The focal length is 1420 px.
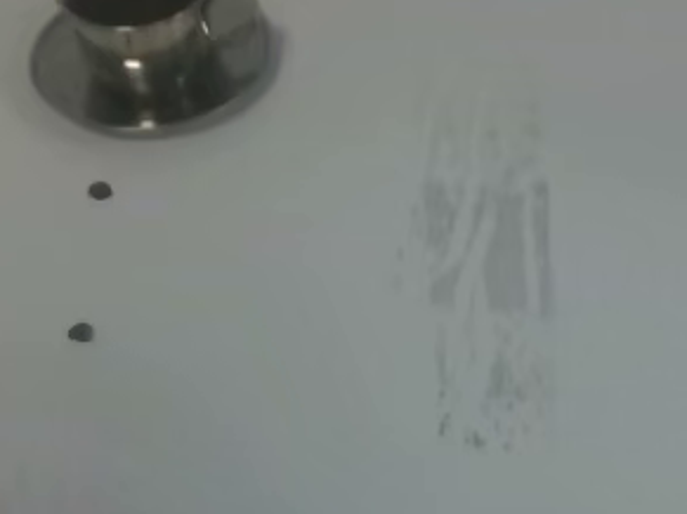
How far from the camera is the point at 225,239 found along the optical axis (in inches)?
19.97

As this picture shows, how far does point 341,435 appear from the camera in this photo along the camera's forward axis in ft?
1.440

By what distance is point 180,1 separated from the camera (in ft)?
1.842

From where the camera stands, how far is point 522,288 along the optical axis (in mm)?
479

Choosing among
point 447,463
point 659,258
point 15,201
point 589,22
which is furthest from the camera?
point 589,22

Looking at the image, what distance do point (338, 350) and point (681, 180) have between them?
5.66 inches

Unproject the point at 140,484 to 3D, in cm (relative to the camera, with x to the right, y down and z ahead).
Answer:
(-6.2, 6.9, 43.2)

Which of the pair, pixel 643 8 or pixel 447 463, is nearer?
pixel 447 463

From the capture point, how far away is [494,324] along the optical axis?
1.536ft

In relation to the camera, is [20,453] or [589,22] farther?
[589,22]

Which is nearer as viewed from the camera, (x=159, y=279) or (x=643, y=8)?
(x=159, y=279)

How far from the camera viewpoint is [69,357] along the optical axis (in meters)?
0.471

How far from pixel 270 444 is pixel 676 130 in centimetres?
20.3

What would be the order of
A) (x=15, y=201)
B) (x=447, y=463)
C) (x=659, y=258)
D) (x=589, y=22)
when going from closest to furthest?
(x=447, y=463), (x=659, y=258), (x=15, y=201), (x=589, y=22)

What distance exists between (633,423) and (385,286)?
0.099 metres

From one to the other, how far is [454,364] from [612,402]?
5.2 centimetres

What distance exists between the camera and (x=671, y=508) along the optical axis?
0.411 metres

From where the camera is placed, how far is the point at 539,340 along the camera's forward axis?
1.515 feet

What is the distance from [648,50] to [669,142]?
0.181 feet

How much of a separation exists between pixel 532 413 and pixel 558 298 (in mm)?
52

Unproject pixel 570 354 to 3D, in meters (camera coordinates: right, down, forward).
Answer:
(0.073, 0.031, 0.456)

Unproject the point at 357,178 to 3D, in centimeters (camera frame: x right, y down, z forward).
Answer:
(0.5, -2.9, 52.5)

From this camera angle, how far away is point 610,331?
462 mm
